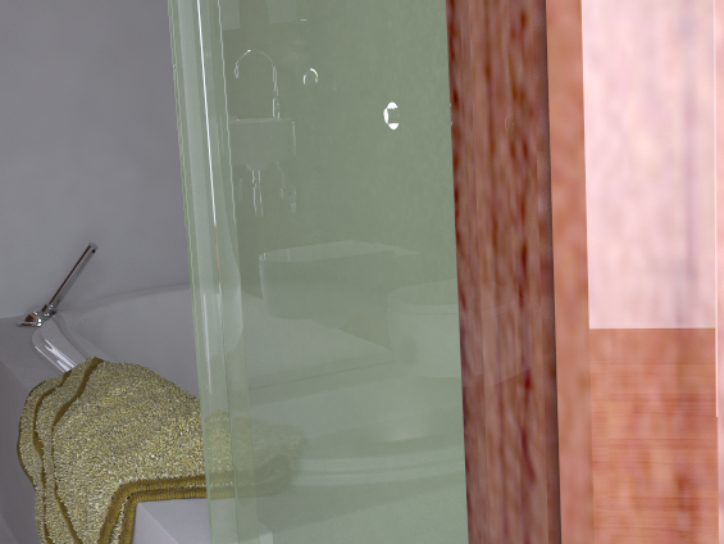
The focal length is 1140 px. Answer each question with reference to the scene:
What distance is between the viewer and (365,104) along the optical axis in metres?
1.04

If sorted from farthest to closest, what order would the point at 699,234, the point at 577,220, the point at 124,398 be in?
the point at 124,398 → the point at 577,220 → the point at 699,234

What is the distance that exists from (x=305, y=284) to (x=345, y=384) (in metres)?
0.12

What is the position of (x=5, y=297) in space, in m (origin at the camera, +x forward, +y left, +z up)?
(3.10, 0.95, -0.07)

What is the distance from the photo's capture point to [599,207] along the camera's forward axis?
54 cm

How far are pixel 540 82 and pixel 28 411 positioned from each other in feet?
6.01

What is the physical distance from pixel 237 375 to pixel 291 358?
0.18m

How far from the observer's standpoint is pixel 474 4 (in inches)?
24.9

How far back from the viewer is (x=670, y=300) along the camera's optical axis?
530 millimetres

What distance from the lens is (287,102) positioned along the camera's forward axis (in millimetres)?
1193

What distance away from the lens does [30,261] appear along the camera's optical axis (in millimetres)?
3123

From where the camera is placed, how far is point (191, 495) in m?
1.70

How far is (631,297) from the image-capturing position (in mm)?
543

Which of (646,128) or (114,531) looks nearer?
(646,128)

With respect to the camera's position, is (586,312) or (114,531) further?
(114,531)

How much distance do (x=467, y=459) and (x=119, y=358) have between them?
7.79 feet

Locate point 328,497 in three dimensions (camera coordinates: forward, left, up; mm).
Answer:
(1232, 35, -241)

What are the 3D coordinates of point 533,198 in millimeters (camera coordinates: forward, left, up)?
(606, -92, 40)

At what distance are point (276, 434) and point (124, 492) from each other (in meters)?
0.47

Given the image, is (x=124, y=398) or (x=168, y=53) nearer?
(x=124, y=398)

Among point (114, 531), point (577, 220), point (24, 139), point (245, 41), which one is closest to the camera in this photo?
point (577, 220)

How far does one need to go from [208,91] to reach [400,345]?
1.68 feet

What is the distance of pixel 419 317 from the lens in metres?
1.00
